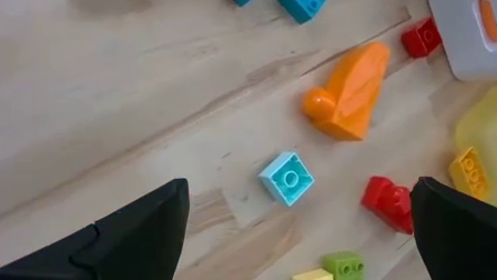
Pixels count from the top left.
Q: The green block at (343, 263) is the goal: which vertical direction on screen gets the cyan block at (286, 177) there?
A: Down
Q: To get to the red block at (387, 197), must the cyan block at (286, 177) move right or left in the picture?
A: Right
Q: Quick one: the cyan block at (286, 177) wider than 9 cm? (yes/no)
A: No
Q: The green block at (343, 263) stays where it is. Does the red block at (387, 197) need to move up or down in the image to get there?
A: Down
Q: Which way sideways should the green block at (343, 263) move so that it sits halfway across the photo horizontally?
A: Left
